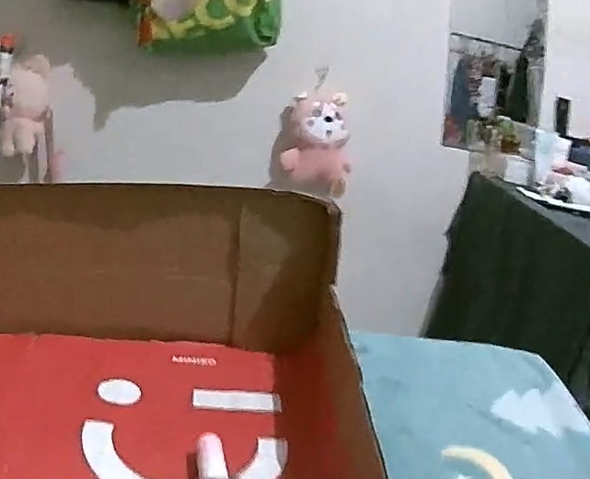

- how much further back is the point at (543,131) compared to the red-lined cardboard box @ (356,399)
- The range offset of the point at (543,131) beyond the red-lined cardboard box @ (356,399) is 3.5 feet.
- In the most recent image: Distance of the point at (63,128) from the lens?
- The point at (63,128) appears at a camera distance of 4.4 feet.
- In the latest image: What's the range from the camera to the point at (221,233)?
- Looking through the camera, the point at (221,233) is about 1.5 feet away.
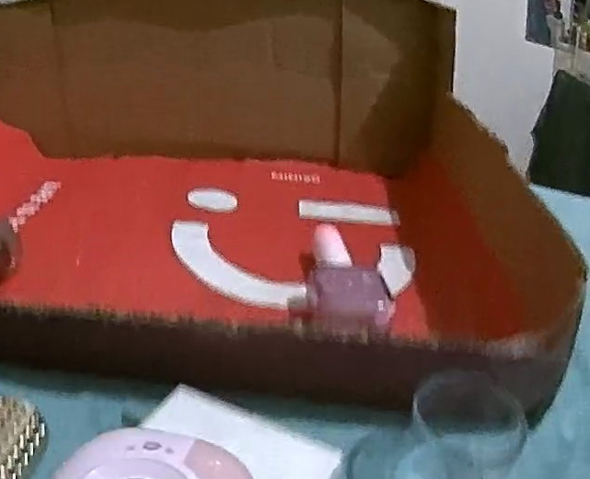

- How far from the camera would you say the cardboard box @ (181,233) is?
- The depth of the cardboard box @ (181,233) is 1.0 feet.
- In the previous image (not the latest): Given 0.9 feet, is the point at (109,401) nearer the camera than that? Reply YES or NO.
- NO
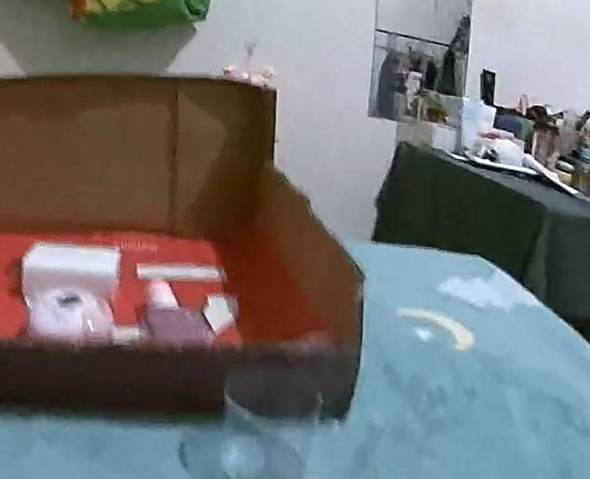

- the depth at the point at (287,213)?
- The range from the camera to the point at (287,213) is 1.2 feet.
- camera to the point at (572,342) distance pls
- By my estimate, the point at (572,342) is 1.3 feet from the camera.
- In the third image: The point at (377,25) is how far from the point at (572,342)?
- The segment joining the point at (572,342) and the point at (377,25) has a length of 4.1 feet.
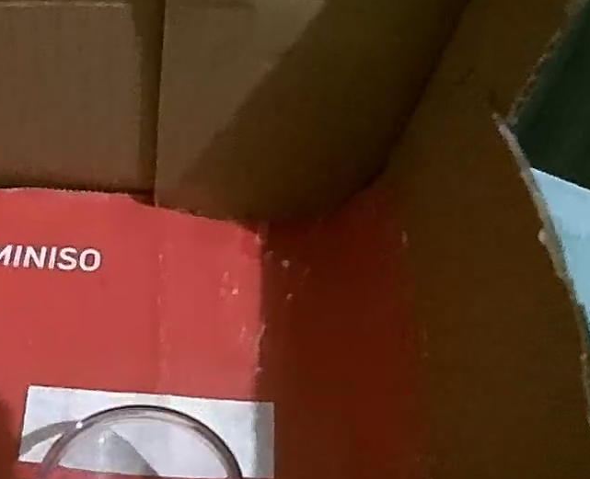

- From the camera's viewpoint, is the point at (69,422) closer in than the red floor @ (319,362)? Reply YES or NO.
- YES
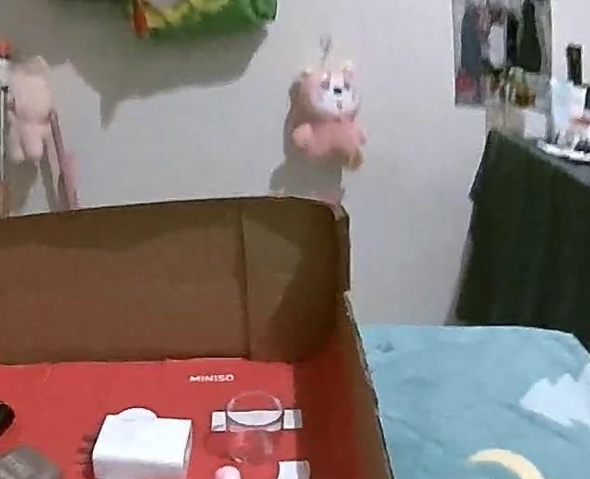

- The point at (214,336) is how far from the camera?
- The range from the camera to the point at (214,336) is 1.5 feet.
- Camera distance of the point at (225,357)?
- Measured from the camera, the point at (225,357) is 1.5 feet away.
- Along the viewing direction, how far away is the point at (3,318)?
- The point at (3,318) lies at roughly 1.4 feet from the camera.
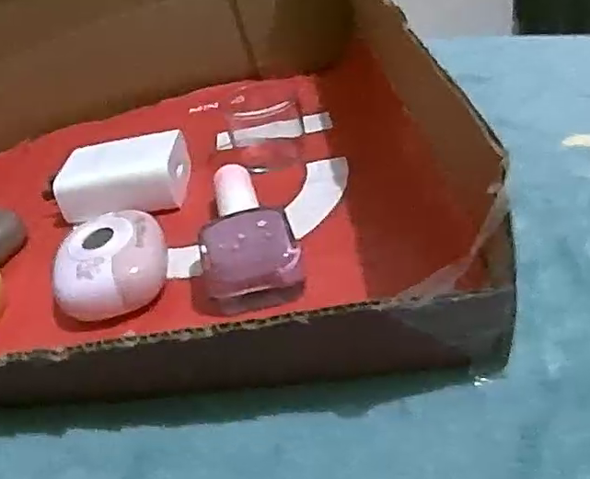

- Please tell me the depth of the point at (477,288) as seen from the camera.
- From where the picture was taken, the point at (477,288) is about 0.4 feet away.
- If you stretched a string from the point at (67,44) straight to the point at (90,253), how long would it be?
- Taking depth into account, the point at (67,44) and the point at (90,253) are 0.7 feet apart.
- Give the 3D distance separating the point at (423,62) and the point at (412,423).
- A string stretched from the point at (423,62) to the point at (412,423) would measure 0.4 feet.
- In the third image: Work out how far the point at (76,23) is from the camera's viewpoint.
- The depth at the point at (76,23) is 4.2 feet.
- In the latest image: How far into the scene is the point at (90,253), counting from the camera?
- The point at (90,253) appears at a camera distance of 0.7 feet.
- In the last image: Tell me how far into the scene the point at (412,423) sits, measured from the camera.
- The point at (412,423) appears at a camera distance of 0.5 feet.
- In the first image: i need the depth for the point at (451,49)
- The image puts the point at (451,49) at a depth of 4.6 feet.
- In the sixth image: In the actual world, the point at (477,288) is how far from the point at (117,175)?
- Measured point to point, the point at (477,288) and the point at (117,175) are 0.6 feet apart.
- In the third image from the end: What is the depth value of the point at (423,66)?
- The image puts the point at (423,66) at a depth of 0.5 feet.
